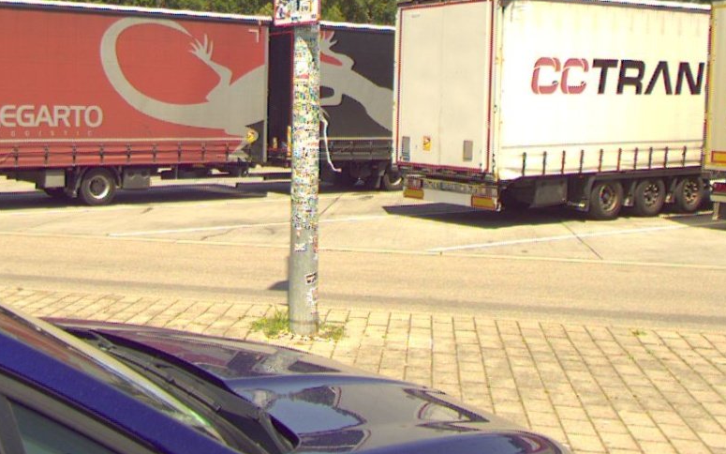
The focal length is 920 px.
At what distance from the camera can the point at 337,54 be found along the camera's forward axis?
2238 centimetres

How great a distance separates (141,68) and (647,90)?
10092 mm

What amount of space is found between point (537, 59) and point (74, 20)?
889 centimetres

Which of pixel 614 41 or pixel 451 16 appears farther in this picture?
pixel 614 41

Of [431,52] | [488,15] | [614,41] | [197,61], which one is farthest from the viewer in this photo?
[197,61]

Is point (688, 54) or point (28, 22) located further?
point (688, 54)

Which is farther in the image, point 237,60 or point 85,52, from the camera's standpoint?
point 237,60

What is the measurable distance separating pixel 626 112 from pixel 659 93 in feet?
3.69

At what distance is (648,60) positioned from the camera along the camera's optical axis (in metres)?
19.1

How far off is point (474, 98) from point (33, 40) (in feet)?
27.7

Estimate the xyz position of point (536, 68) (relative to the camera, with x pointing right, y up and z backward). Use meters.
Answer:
(2.99, 2.72, -17.15)

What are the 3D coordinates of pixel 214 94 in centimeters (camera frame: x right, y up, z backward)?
(-331, 281, -2011)

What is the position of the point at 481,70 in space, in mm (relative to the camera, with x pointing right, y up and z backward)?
(1927, 2552, -16118)

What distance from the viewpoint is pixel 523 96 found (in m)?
17.0

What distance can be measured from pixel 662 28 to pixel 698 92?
2528mm

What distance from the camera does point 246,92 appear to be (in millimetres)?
20594

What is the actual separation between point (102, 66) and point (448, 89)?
22.7 ft

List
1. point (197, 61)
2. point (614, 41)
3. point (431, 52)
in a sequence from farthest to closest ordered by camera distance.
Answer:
point (197, 61) > point (614, 41) > point (431, 52)

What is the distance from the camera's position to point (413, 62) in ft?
58.0

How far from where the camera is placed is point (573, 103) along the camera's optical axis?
1782cm

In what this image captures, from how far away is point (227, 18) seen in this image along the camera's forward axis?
2005cm

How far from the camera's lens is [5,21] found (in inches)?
660

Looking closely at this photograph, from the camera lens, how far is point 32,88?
17245 mm
